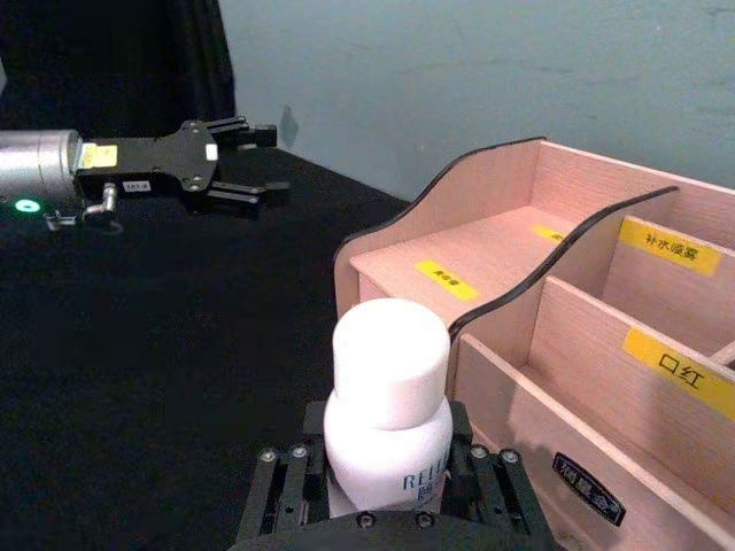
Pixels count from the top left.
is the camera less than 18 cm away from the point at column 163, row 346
Nope
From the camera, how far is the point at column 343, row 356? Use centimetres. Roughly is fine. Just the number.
12
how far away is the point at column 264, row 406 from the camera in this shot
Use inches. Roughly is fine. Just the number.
12
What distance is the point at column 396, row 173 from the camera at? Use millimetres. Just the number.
615
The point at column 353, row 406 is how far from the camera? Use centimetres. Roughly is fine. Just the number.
13
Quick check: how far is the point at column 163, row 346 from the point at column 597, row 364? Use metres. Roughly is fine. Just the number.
0.31
